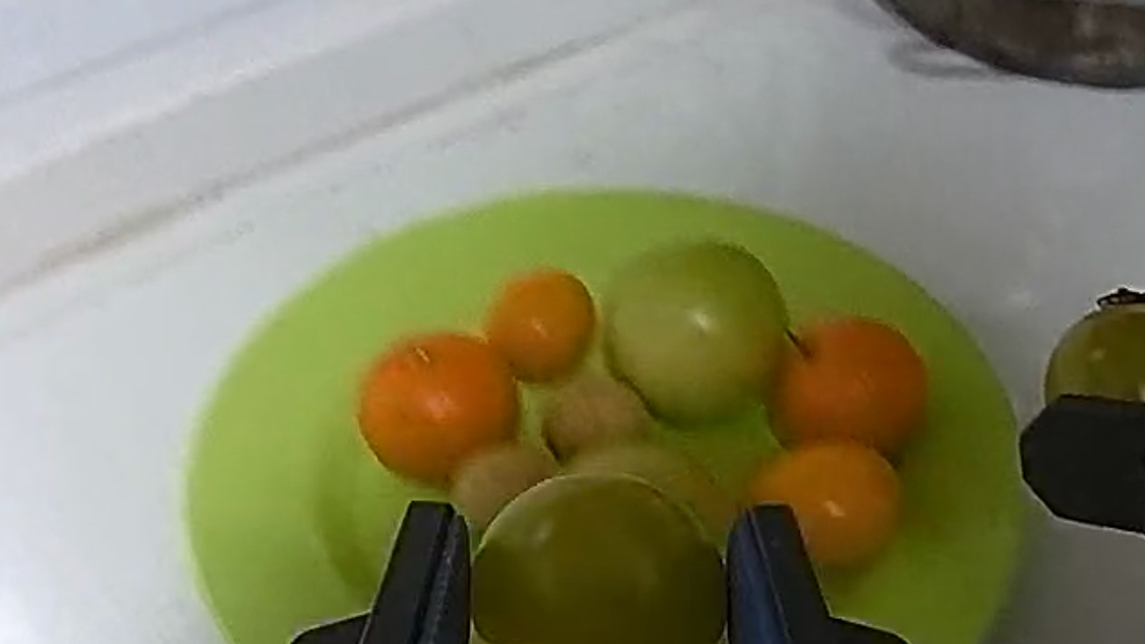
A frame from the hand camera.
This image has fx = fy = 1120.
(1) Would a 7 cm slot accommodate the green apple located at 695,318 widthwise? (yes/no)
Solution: Yes
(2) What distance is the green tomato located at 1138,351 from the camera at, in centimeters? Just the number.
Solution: 15.0
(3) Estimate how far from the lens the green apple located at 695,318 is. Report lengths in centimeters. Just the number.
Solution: 28.9
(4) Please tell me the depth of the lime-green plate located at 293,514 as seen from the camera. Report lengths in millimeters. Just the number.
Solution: 274
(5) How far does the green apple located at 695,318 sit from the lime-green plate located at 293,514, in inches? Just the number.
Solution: 4.6
